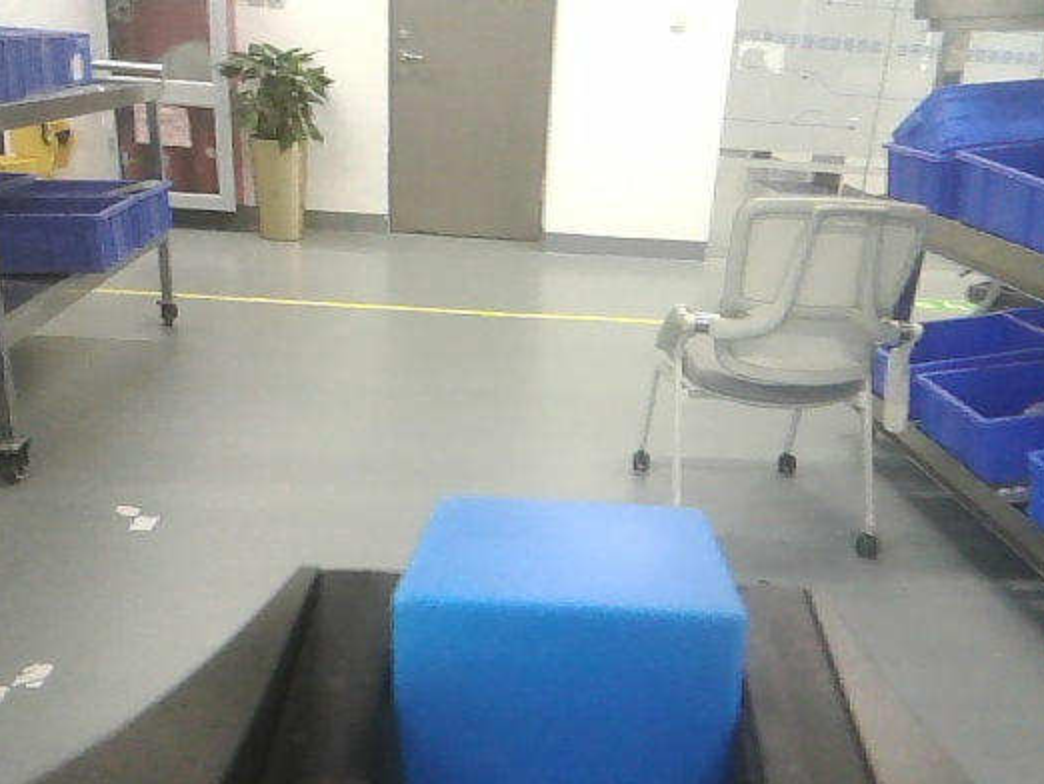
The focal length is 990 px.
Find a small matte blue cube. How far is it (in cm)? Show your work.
Location: (569, 635)
Opposite edges: (395, 695), (737, 713)
Apparent span = √((737 - 395)² + (713 - 695)²) = 342 px
Physical span ≈ 3.1 cm
Distance from the camera = focal length × physical span / apparent span = 990 × 3.1 / 342 = 9.0 cm
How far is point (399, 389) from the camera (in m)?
3.175
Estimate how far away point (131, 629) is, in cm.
188.3
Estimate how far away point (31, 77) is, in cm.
282.6
